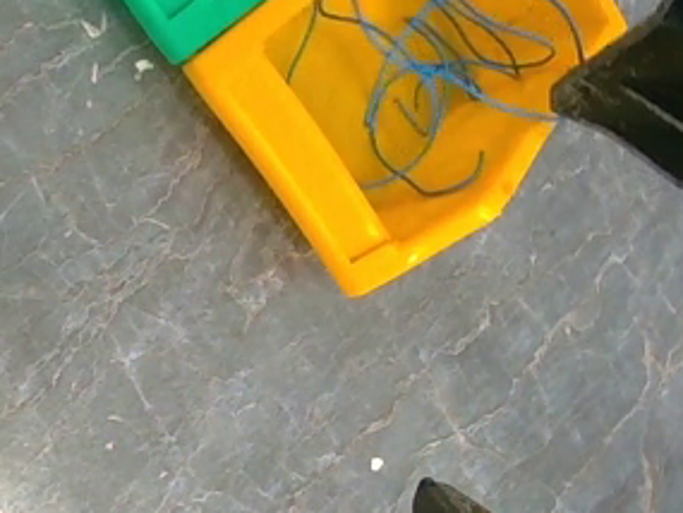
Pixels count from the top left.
hey which is further back, the surface at 379,334 or the surface at 113,327
Answer:
The surface at 379,334
If you measured from the camera, would the surface at 315,32 or the surface at 609,159 be closer?
Answer:
The surface at 315,32
Estimate the camera's range to the surface at 571,427.
Answer:
Approx. 52.5 cm
As seen in the photo, which lies farther from the camera: the surface at 535,85 or the surface at 348,260?
Answer:
The surface at 535,85
